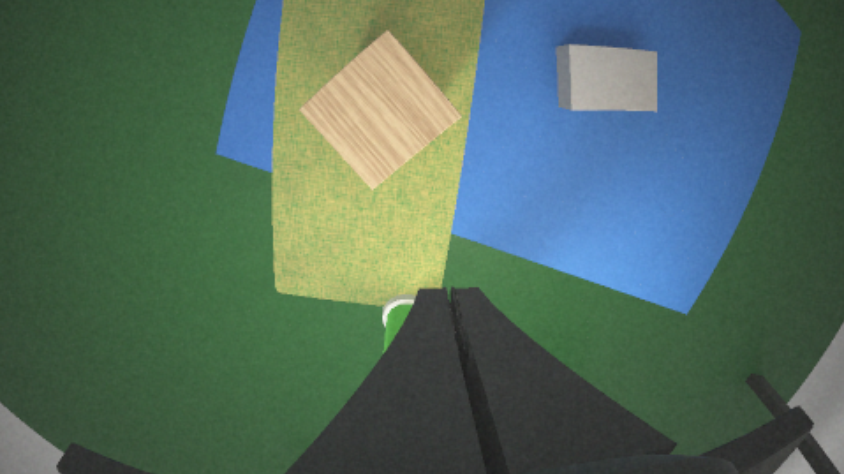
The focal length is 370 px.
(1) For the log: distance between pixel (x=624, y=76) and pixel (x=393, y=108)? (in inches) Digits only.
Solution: 16
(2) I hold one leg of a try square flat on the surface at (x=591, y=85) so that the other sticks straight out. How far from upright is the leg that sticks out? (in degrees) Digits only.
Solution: 0
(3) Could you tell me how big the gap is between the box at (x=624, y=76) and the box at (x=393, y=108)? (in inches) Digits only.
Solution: 8
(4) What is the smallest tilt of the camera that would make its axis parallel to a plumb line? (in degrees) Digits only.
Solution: 24
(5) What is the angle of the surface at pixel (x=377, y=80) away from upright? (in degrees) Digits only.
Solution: 90
